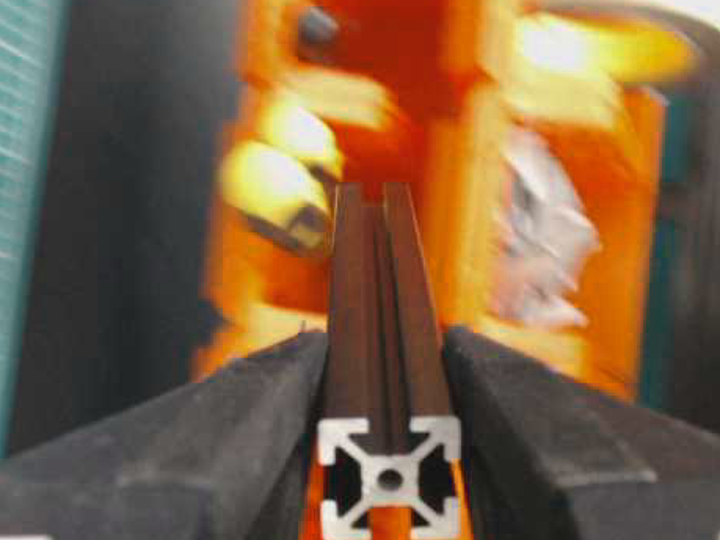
From the camera, how far is the blurred orange container rack at 422,135, in millimetres? No need to be exact.
Answer:
481 millimeters
How far is the blurred orange container rack at 422,135 away from the spot at 512,251, in millimetres? No need to be exact.
Answer:
80 millimeters
Depth reading at the spot at 61,198, in millimetres? No need to be exact.
Answer:
554 millimeters
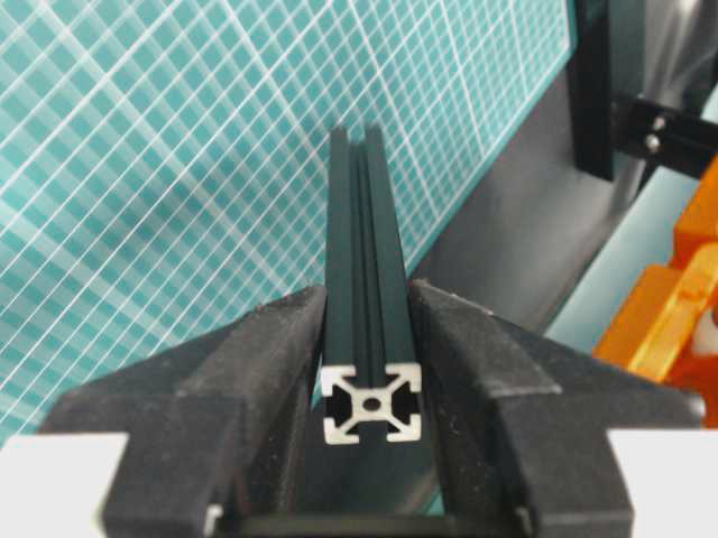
From the camera, how far is the spot at 259,270, in millimetres? No need to be exact.
Answer:
318 millimeters
How far is the spot at 310,147 away from the green mat at 168,146, in millimetres? No need to be exact.
Answer:
73 millimeters
Depth reading at the green mat at 168,146, in millimetres? No need to be exact.
Answer:
249 millimeters
